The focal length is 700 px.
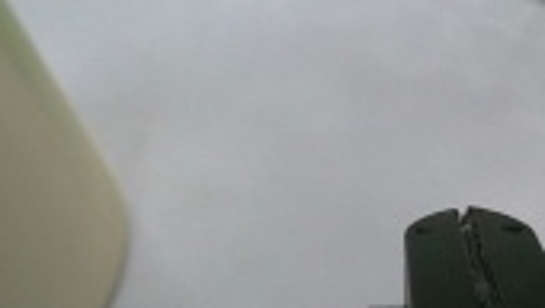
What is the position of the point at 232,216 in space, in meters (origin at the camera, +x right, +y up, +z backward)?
(-0.009, -0.016, -0.174)

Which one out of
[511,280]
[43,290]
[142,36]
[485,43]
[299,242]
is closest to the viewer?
[511,280]

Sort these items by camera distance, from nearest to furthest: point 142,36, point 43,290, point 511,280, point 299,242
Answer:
point 511,280
point 43,290
point 299,242
point 142,36

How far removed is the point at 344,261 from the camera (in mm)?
162

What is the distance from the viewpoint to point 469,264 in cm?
9.4

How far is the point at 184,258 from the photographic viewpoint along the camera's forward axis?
6.68 inches

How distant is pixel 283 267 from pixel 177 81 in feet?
0.221

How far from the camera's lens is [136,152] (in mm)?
191

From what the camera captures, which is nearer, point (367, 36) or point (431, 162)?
point (431, 162)

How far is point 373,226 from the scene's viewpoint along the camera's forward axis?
0.166 m

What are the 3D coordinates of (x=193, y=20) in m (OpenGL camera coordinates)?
(-0.022, 0.039, -0.218)

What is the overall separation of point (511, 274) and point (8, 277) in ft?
0.292

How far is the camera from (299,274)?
0.162 m

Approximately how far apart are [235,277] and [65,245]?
3.8cm

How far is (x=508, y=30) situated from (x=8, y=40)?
0.133 meters

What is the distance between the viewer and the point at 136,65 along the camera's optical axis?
0.210 m

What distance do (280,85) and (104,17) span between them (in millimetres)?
61

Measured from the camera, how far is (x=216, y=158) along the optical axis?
18.6 cm

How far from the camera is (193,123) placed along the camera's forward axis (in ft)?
0.637

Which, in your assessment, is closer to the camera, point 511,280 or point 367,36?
point 511,280

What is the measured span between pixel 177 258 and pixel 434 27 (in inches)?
3.87

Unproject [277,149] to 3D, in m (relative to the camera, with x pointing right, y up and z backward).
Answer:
(0.002, 0.001, -0.185)

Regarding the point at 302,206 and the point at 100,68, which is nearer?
the point at 302,206
